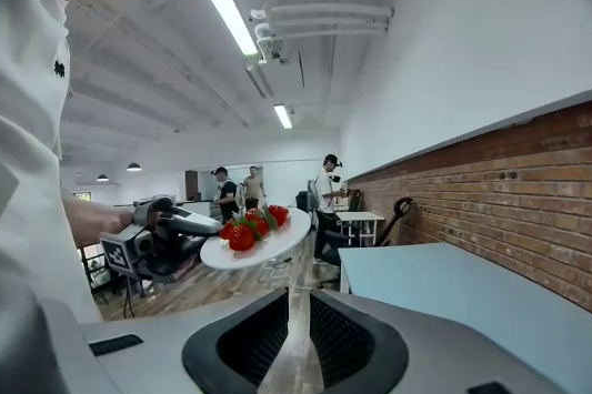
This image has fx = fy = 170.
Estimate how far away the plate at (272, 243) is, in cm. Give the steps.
True span ≈ 14.1 cm
Opposite edges: (204, 265), (310, 224)
Span in pixels = √((310 - 204)² + (265 - 224)²) = 114 px
Depth = focal length × true span / span in pixels = 170 × 14.1 / 114 = 21.0 cm
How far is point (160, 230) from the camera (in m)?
0.222
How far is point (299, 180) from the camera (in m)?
4.395
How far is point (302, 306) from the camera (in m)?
1.492
